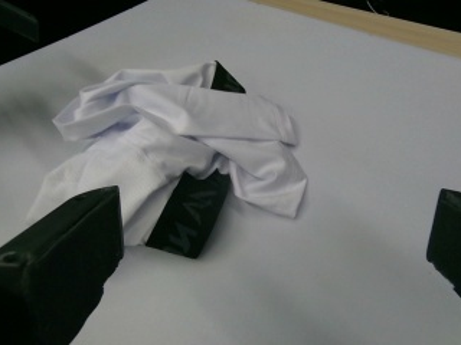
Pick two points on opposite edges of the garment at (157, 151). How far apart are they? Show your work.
Actual size ≈ 19.3 cm
Edges: (54, 170), (295, 128)
Apparent size = √((295 − 54)² + (170 − 128)²) = 245 px
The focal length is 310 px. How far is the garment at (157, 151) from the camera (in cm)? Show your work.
Distance = focal length × actual size / apparent size = 310 × 19.3 / 245 = 24.4 cm
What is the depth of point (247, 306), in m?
0.20
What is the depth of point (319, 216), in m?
0.23
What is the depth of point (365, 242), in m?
0.21
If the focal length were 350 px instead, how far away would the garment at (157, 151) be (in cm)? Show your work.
Distance = focal length × actual size / apparent size = 350 × 19.3 / 245 = 27.6 cm
